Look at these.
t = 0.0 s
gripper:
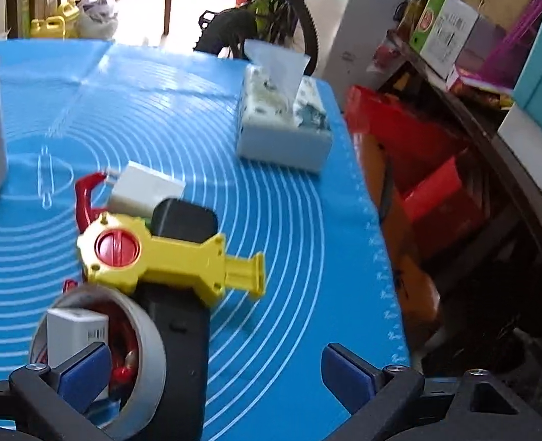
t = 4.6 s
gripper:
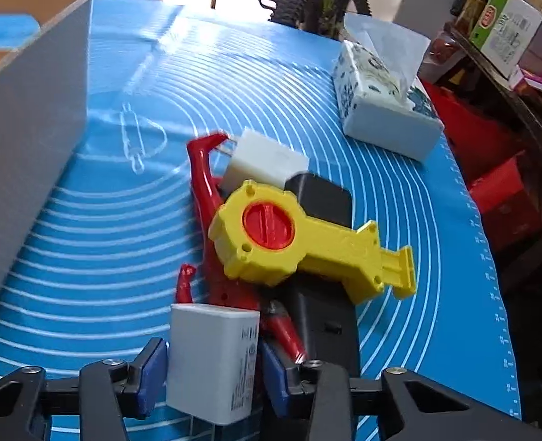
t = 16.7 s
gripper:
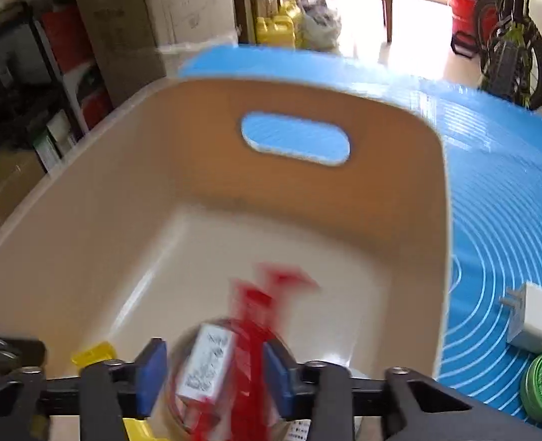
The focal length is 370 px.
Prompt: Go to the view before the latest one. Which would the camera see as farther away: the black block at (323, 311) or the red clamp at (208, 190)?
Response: The red clamp

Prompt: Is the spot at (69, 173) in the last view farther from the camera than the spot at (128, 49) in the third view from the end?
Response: No

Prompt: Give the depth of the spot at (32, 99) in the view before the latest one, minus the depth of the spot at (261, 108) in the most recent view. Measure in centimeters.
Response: -11.7 cm

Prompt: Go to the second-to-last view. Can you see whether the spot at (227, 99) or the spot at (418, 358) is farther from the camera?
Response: The spot at (227, 99)

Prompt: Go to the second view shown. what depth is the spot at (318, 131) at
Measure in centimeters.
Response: 34.2 cm

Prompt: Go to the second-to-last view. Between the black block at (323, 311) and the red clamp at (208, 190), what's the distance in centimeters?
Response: 9.1 cm

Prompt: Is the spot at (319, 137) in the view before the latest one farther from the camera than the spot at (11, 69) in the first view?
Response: No

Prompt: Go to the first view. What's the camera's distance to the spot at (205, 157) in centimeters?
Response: 37.3 cm

